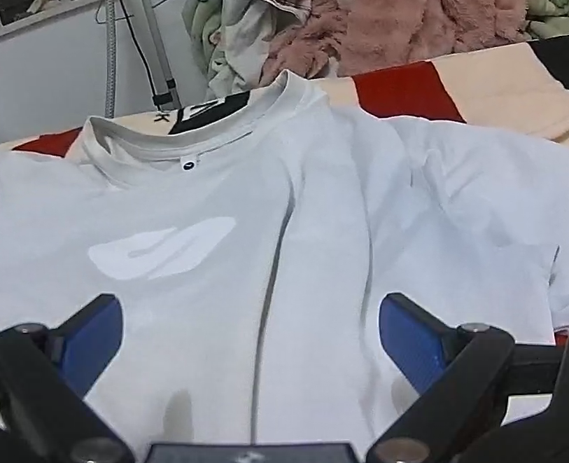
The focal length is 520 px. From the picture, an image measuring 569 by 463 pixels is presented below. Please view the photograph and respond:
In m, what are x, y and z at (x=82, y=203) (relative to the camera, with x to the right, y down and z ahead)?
(-0.164, -0.021, 0.402)

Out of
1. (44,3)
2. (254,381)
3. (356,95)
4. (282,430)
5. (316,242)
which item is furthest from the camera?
(44,3)

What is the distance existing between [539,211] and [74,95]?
5.420 ft

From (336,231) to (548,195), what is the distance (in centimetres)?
14.3

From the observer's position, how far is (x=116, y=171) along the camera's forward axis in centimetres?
43.6

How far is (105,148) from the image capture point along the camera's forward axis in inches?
18.60

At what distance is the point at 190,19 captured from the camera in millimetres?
1382

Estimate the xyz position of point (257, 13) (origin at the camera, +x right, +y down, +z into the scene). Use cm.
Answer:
(-5.8, -49.7, 111.6)

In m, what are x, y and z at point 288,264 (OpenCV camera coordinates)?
(0.002, 0.018, 0.277)

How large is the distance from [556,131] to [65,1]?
1666 millimetres

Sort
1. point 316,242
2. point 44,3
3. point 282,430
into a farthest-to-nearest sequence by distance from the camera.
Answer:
1. point 44,3
2. point 316,242
3. point 282,430

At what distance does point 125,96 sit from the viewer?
1.489m

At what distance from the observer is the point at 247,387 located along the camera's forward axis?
209mm

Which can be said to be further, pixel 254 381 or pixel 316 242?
pixel 316 242

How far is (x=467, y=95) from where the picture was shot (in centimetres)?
47.1

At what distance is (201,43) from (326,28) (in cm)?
44.9

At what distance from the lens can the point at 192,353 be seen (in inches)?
9.19

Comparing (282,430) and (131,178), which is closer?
(282,430)

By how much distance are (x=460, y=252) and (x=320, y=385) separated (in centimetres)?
11.0

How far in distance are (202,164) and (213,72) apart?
1.037 metres

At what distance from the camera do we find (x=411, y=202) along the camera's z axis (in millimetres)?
315

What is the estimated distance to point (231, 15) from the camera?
1.159 metres

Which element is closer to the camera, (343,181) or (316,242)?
(316,242)
